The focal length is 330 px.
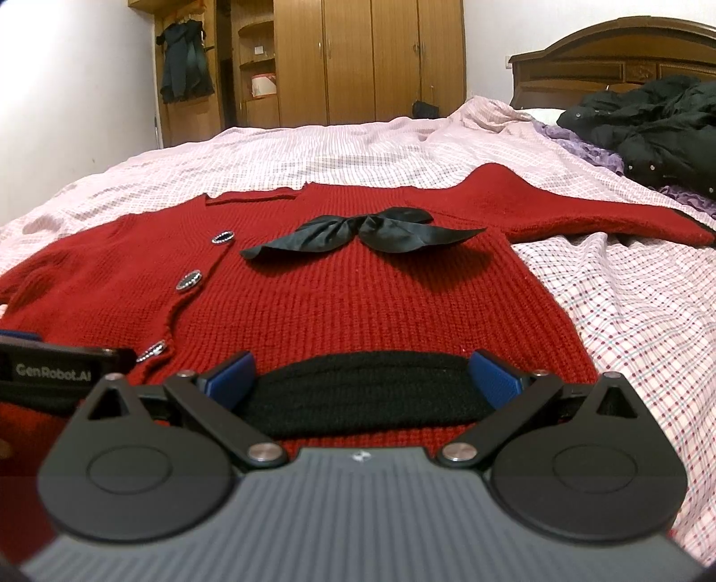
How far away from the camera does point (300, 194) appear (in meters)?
0.374

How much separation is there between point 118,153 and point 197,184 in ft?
9.189

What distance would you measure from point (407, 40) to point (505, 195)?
9.075ft

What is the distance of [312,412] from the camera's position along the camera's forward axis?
0.107 metres

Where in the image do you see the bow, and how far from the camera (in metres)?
(363, 232), 0.244 metres

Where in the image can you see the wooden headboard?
(618, 49)

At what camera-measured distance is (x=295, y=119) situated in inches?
99.40

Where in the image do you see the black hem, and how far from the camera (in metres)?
(363,394), 0.118 metres

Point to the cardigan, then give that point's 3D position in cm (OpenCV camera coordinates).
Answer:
(358, 290), at (-0.3, 0.6, 18.6)

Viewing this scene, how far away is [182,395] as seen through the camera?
0.073m

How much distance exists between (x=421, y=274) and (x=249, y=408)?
12.6 centimetres

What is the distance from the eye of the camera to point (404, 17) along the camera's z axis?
214.0 centimetres

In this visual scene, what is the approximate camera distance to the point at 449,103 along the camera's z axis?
2549 mm

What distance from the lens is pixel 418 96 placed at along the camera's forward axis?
8.227ft

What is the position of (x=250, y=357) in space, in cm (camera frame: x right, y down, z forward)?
(-4.3, 2.9, 11.9)

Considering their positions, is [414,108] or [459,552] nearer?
[459,552]

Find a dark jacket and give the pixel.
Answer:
(649, 130)

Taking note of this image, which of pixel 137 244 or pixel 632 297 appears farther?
pixel 137 244

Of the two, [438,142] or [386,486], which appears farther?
[438,142]

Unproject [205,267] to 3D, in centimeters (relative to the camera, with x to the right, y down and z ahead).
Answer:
(-11.6, -1.0, 22.5)

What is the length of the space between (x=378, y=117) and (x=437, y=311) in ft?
9.104

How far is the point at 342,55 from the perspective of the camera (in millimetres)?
2281
